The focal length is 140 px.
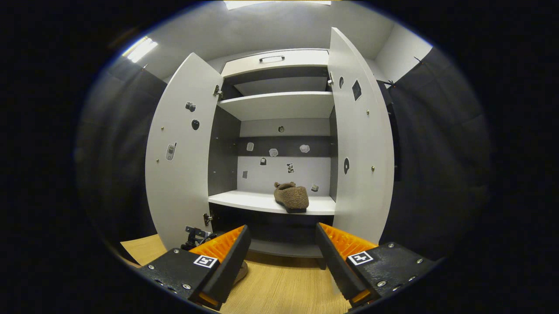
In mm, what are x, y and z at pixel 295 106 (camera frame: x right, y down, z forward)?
(63, -263, 554)

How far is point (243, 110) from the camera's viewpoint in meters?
0.603

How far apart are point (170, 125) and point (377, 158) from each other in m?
0.483

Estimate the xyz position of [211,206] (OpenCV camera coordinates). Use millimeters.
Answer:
(-289, 219, 506)

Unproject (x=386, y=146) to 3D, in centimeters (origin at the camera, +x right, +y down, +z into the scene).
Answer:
(14.3, -2.1, 14.7)

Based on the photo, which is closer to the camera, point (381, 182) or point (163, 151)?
point (381, 182)

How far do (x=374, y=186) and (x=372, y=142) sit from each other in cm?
7.7

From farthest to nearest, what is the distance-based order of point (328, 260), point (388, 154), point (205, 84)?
point (205, 84) > point (388, 154) > point (328, 260)

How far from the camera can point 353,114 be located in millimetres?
259

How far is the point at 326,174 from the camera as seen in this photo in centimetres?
73.5

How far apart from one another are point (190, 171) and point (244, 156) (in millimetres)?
416

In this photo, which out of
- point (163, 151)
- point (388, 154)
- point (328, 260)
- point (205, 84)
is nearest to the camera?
point (328, 260)

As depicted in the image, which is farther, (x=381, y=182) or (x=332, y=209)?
(x=332, y=209)

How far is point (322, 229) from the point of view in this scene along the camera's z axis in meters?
0.133

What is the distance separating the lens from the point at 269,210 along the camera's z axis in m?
0.455

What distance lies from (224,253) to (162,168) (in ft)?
1.122

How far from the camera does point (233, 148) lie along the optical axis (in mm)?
717

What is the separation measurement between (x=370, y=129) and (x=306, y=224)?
704mm

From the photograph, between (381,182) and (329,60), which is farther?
(329,60)

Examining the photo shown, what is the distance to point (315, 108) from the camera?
57.2 cm

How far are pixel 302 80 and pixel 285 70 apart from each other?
0.380ft

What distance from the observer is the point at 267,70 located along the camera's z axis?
471 millimetres

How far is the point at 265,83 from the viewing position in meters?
0.590
